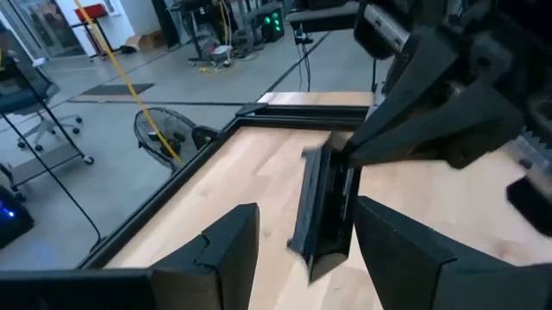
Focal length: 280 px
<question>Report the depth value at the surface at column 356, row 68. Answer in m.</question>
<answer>3.01 meters.</answer>
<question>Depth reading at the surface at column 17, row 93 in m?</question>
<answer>2.27 meters.</answer>
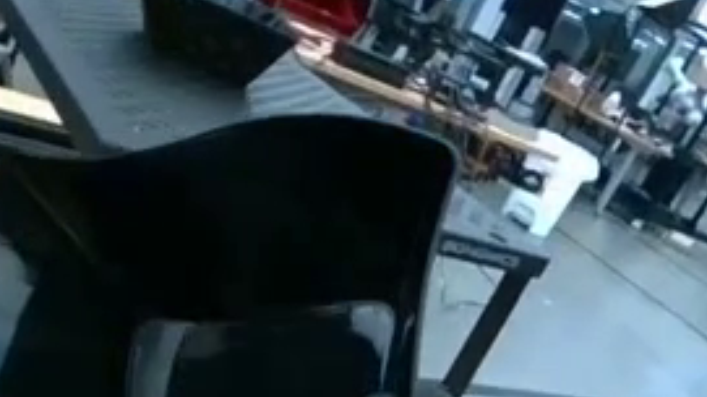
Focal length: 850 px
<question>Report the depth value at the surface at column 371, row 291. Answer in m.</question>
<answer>0.14 meters.</answer>
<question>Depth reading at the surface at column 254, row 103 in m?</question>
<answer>0.43 meters.</answer>
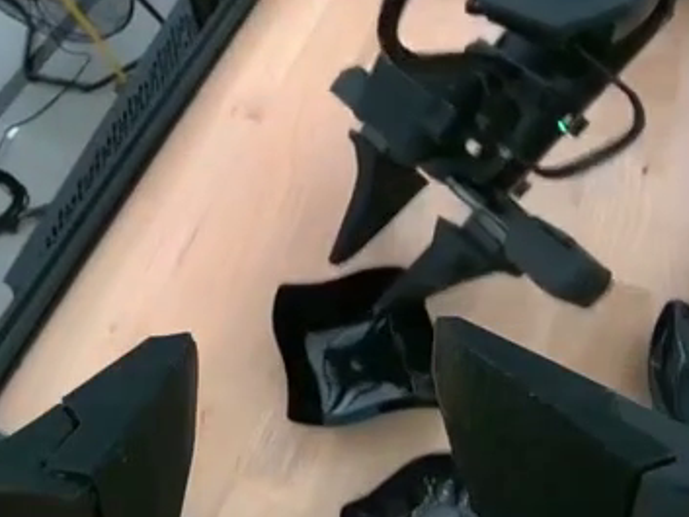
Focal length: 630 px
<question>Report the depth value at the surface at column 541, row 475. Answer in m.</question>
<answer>0.08 meters.</answer>
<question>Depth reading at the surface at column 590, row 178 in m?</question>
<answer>0.45 meters.</answer>
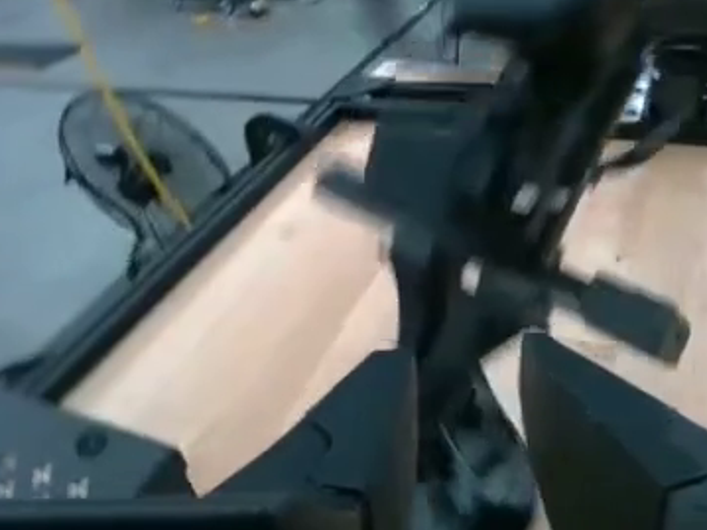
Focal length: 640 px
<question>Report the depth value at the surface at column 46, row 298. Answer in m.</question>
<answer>2.03 meters.</answer>
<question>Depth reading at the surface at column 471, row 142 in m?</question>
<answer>0.22 meters.</answer>
